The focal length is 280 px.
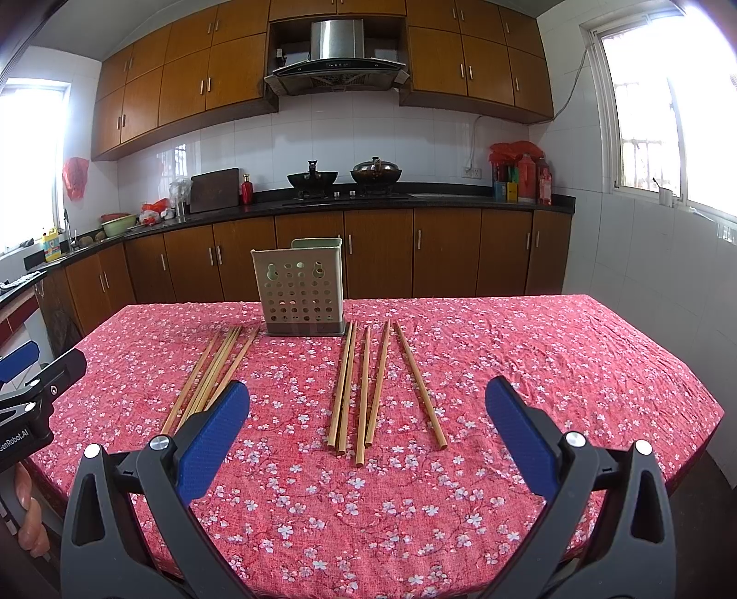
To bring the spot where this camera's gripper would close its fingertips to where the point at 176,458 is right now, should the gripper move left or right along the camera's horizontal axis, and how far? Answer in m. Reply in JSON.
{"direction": "left", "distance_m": 0.056}

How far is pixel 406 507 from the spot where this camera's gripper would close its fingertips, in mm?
143

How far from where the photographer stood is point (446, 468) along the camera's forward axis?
215 millimetres

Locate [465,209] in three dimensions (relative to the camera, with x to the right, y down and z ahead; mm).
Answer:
(546, -508, 1488)

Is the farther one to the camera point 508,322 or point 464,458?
point 508,322

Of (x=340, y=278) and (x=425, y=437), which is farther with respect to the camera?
(x=340, y=278)

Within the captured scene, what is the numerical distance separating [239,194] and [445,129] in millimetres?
1595

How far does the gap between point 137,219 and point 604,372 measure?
9.254 ft

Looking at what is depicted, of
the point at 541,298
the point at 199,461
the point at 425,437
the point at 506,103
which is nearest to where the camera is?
the point at 199,461

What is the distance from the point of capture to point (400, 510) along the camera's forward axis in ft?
0.59

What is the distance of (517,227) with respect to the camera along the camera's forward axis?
1.54 meters

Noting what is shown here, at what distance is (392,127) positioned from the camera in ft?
5.83

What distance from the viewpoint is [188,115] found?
1.28 meters

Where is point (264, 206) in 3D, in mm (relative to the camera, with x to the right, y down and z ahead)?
(-621, -556, 1557)

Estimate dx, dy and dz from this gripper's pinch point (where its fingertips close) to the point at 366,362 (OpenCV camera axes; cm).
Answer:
(-0.3, 4.6, 23.7)

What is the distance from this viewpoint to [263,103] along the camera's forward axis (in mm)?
1425

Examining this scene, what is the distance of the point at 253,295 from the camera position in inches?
62.19

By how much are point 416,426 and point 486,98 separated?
1974mm

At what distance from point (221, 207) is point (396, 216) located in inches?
50.88

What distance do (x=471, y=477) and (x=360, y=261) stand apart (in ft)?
4.64

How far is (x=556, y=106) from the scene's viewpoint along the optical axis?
137.4 cm

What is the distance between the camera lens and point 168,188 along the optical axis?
1659 mm

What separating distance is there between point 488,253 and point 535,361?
138.8 cm

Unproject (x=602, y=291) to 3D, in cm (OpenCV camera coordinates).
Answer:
(147.2, -5.0, 133.6)

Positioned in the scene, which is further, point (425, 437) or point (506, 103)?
point (506, 103)

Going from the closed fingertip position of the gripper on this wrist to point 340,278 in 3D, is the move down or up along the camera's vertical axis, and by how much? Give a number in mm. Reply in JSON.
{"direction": "up", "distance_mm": 67}

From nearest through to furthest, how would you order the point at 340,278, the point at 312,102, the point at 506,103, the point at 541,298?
the point at 340,278, the point at 541,298, the point at 506,103, the point at 312,102
